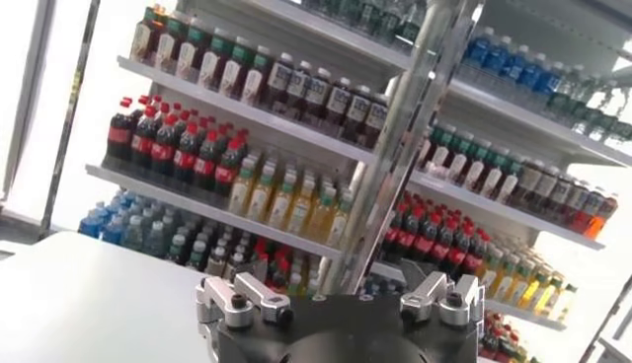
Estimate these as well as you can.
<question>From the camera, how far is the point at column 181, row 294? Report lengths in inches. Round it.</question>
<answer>It's roughly 20 inches from the lens.</answer>
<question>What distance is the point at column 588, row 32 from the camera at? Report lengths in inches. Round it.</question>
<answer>Maybe 56 inches.</answer>
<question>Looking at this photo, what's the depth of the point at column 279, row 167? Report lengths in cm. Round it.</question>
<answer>That's 118 centimeters.</answer>
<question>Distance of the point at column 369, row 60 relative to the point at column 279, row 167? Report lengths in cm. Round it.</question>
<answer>My estimate is 50 centimeters.</answer>
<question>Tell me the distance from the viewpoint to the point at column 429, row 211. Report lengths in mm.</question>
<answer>Depth: 1279 millimeters.</answer>
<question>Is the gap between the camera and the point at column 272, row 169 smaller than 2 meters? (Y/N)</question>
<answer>Y</answer>
